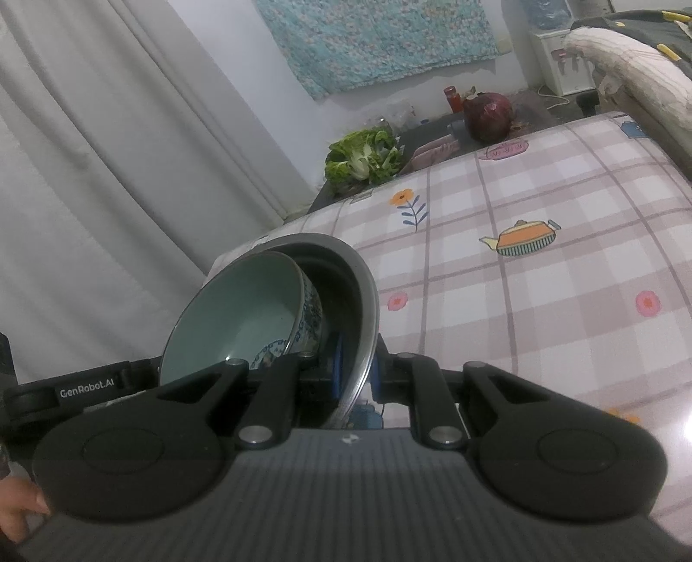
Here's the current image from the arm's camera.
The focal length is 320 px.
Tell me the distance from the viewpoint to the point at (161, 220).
130.0 cm
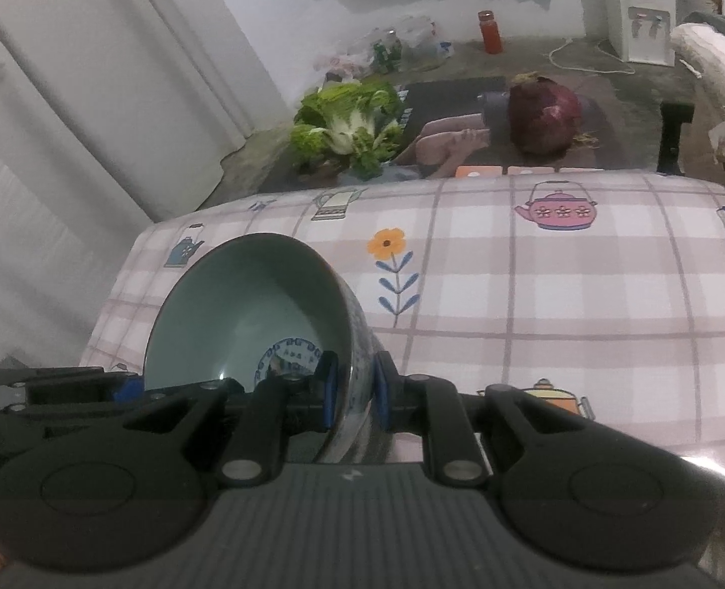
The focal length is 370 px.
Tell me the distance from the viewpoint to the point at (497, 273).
28.6 cm
